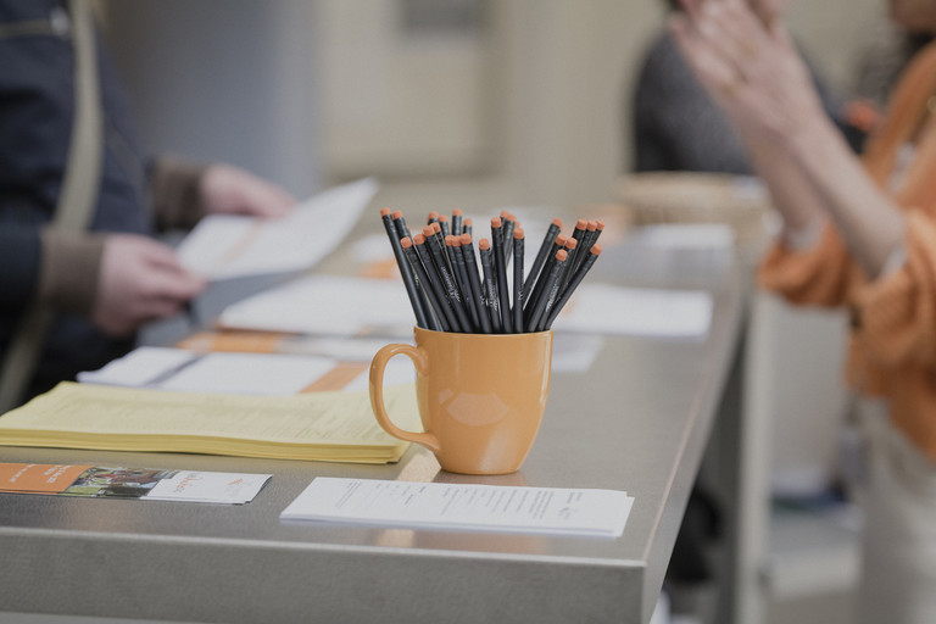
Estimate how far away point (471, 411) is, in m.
1.848
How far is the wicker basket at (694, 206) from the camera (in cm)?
359.0
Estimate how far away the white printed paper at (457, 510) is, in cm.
179.0
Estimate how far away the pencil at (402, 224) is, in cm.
185.8
